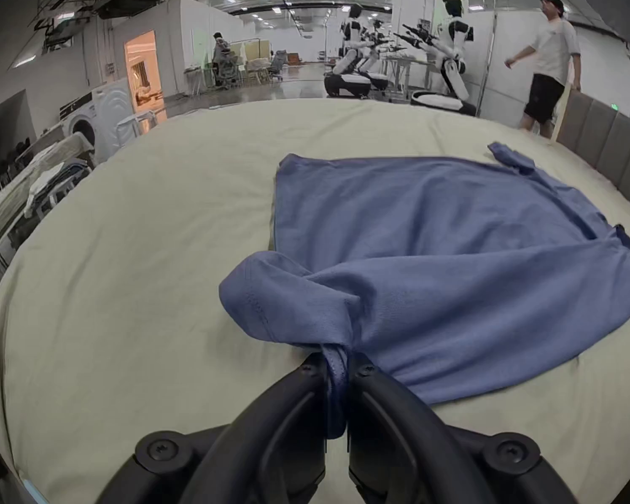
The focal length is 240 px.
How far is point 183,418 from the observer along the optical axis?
0.367 ft

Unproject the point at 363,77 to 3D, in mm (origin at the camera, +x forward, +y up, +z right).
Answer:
(3017, 2714, 685)

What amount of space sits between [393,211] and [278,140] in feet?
0.978

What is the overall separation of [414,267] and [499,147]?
460mm

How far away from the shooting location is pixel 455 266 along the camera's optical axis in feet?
0.559

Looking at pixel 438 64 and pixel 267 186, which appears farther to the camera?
pixel 438 64

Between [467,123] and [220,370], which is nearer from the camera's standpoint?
[220,370]

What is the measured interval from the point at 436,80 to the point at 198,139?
16.460 feet

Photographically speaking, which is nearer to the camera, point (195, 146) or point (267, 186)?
point (267, 186)

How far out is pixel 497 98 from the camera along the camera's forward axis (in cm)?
203.7

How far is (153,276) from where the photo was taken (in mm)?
195

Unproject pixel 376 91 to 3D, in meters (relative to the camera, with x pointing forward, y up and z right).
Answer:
(3.828, 3.105, 1.121)

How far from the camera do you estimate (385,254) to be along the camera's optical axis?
0.195 metres

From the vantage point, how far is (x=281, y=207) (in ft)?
0.834

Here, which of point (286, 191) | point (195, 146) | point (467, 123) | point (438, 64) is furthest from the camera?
point (438, 64)

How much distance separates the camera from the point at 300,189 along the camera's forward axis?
28.2cm

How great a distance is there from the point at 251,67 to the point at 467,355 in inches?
289.09

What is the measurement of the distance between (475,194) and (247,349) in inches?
12.41

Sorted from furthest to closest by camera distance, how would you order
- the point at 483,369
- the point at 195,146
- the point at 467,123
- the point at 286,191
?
the point at 467,123 > the point at 195,146 > the point at 286,191 > the point at 483,369

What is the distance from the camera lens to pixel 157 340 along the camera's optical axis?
150 mm

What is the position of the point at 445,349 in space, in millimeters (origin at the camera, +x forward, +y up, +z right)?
(140, -68, 90)

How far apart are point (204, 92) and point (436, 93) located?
611.4 centimetres

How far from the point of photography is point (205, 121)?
0.638 metres
